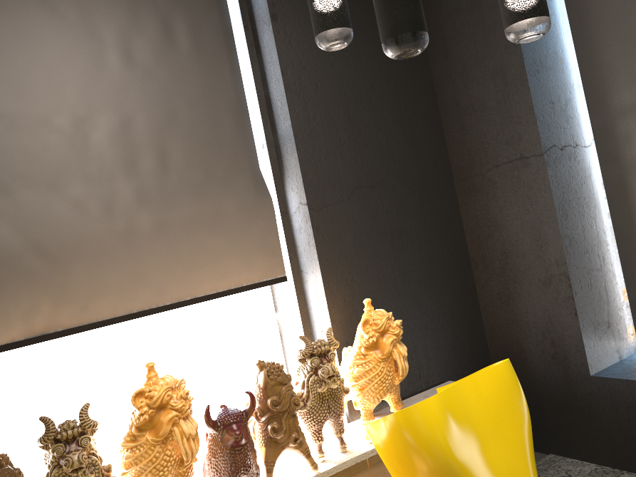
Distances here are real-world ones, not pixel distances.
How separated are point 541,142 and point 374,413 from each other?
1705 millimetres

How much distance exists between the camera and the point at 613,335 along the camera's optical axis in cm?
354

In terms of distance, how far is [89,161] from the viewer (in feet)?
9.74

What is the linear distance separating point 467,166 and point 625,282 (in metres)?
1.11

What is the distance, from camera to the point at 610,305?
3556 millimetres

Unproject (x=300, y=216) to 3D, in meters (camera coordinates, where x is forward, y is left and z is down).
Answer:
(3.41, 0.09, -0.12)

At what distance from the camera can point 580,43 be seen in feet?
11.6

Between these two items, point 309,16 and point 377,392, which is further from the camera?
point 309,16

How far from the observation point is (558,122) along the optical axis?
3468mm

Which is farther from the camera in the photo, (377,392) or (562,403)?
(562,403)

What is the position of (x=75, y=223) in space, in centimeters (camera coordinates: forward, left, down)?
(290, 112, -7)

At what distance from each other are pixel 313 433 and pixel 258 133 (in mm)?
1648

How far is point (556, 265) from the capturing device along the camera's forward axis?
3440 mm

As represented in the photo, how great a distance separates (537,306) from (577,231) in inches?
19.0

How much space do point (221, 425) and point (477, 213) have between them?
2089 millimetres

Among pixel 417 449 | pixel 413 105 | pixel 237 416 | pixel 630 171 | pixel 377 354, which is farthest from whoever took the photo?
pixel 413 105

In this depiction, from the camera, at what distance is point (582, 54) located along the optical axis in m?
3.53

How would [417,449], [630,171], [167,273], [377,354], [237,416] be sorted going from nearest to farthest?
[417,449]
[237,416]
[377,354]
[167,273]
[630,171]

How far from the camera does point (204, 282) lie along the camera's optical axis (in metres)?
3.23

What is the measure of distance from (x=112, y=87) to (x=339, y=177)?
1267 millimetres

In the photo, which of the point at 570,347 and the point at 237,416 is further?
the point at 570,347

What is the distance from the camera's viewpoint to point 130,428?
2353mm

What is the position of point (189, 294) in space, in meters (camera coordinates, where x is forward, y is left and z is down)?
(3.18, 0.65, 0.28)
